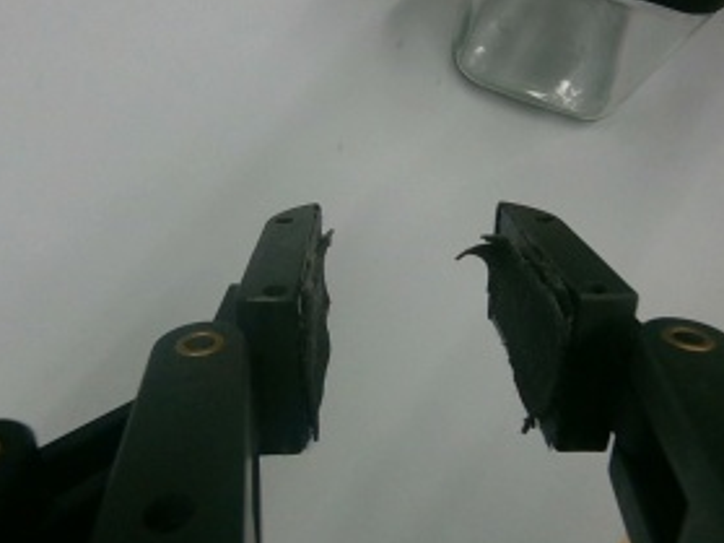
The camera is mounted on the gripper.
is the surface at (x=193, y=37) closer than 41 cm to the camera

yes

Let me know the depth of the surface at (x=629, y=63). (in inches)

The camera is 8.7 in from the surface at (x=629, y=63).

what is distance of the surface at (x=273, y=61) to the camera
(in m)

Close to 0.219 m.

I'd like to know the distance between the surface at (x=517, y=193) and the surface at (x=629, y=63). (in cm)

Just about 7.1 cm.

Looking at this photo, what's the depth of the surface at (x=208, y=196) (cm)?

The camera is 20.1 cm from the surface at (x=208, y=196).

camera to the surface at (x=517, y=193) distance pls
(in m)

About 0.216 m from the camera.

